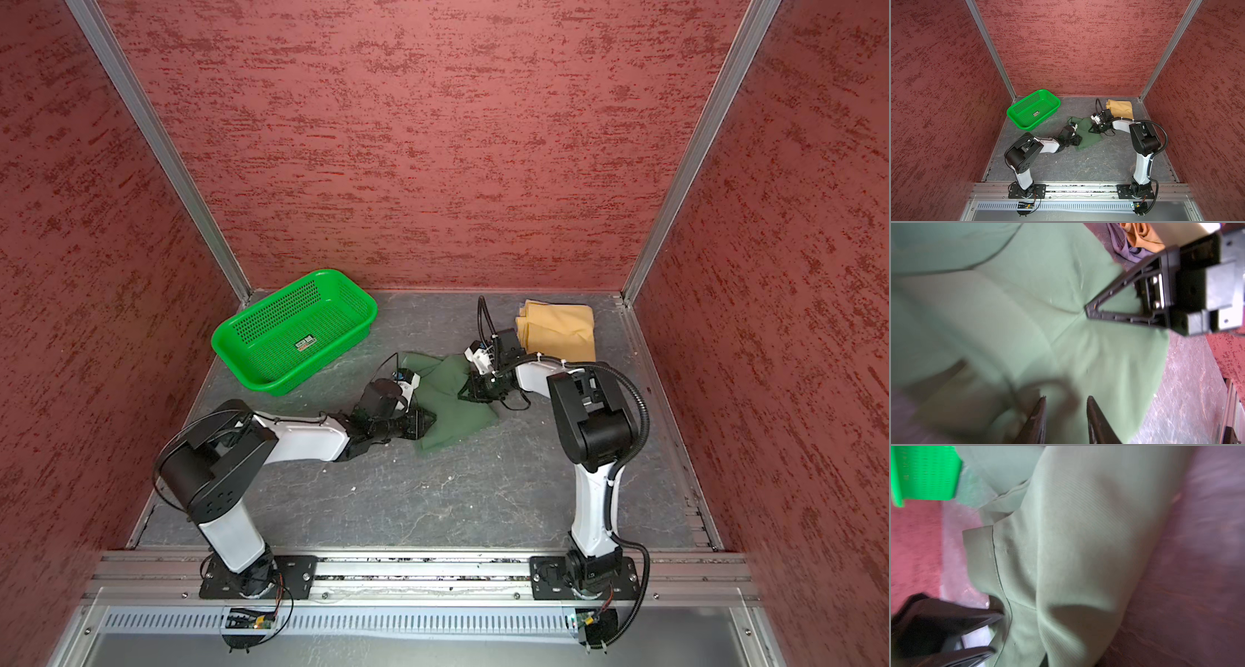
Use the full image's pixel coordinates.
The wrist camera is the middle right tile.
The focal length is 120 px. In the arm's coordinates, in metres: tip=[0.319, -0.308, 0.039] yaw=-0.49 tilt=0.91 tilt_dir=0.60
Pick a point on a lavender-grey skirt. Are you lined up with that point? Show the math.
Lavender-grey skirt: pixel (1122, 245)
Going straight down, the gripper lands at: (1061, 401)
Error right in the image ~ 0.130 m
Error up in the image ~ 0.237 m
Image right, in the arm's axes = (cos(yaw), sin(yaw)) = (cos(-0.49), sin(-0.49)) = (0.882, -0.471)
Image up, in the arm's axes = (-sin(yaw), cos(yaw)) = (0.471, 0.882)
Move = error right * image right + error up * image up = 0.130 * (0.882, -0.471) + 0.237 * (0.471, 0.882) = (0.226, 0.148) m
Target = tip + move = (0.319, -0.308) + (0.226, 0.148) = (0.545, -0.160) m
Length of the move = sqrt(0.226**2 + 0.148**2) = 0.270 m
Lined up (within 0.02 m)? 0.270 >= 0.02, so no
